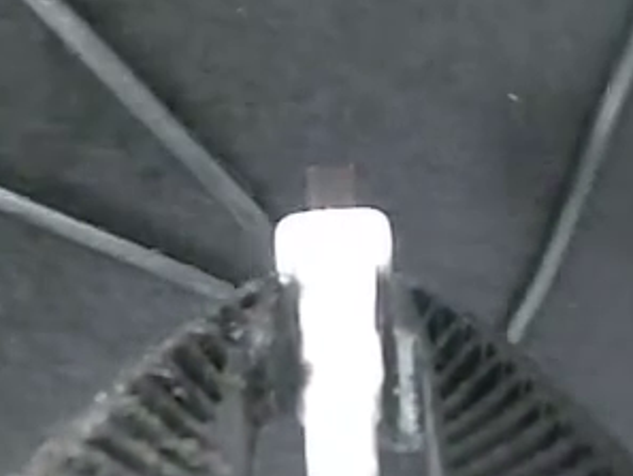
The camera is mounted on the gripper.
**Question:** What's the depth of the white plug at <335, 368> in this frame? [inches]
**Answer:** 5.1 in.

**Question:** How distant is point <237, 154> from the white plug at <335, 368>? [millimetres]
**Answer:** 59 mm.

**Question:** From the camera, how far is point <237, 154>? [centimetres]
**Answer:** 17.5 cm.

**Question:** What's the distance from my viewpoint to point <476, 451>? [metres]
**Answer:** 0.098 m.

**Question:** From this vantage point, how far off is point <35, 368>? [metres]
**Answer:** 0.193 m.

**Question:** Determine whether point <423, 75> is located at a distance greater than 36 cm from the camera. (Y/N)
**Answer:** N.

